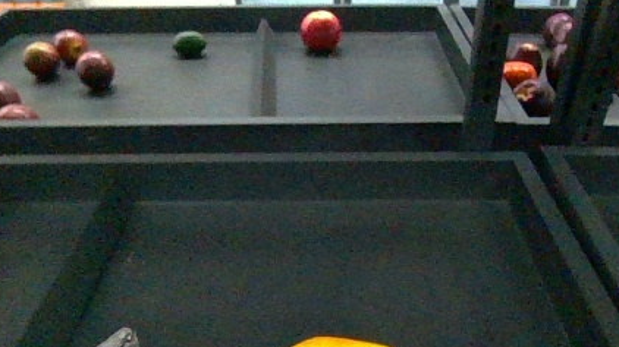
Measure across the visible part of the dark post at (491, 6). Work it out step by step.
True size: about 5.1 cm
Edges: (477, 4), (513, 10)
Apparent size = sqrt((513 - 477)^2 + (10 - 4)^2) = 36 px
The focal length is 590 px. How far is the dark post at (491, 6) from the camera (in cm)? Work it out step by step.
Depth = focal length * true size / apparent size = 590 * 5.1 / 36 = 83.6 cm
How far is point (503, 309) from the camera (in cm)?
71.2
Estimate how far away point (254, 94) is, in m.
1.188
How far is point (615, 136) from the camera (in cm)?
91.0
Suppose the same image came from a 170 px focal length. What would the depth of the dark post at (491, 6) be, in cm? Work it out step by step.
Depth = focal length * true size / apparent size = 170 * 5.1 / 36 = 24.1 cm
